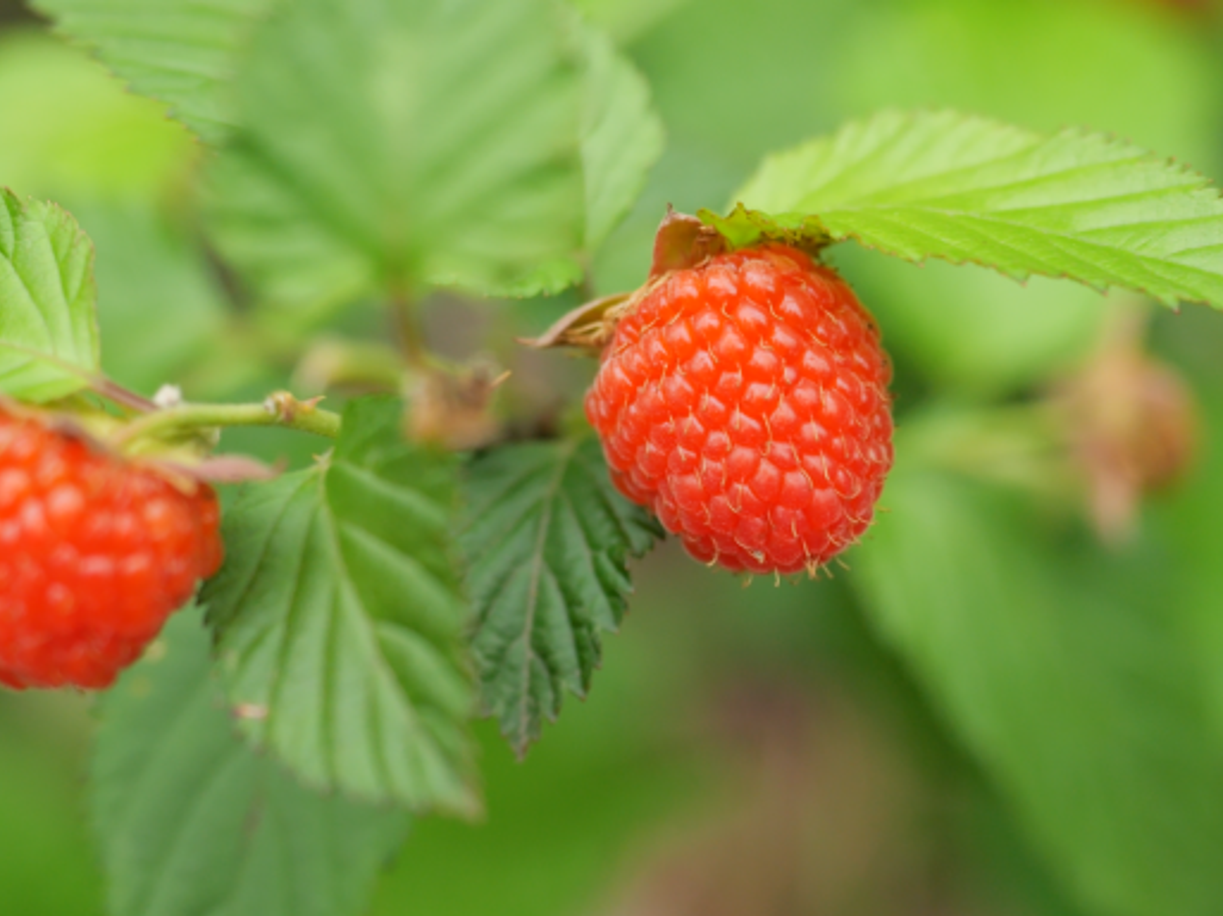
The camera depth at the foliage located at (354, 621) is 9.3 cm.
Relative to the camera, the green leaf located at (1035, 213) sits at a depth of 9.7 cm.
The plant stem located at (239, 418) appears at a camera distance of 9.5 cm.
The depth of point (940, 144) is 10.6 cm.
The range from the camera to the raspberry located at (749, 409) is 9.7 cm.
Point (387, 516) sits 9.4 cm from the camera.
Point (413, 697) lies at roughly 9.0 cm from the camera.
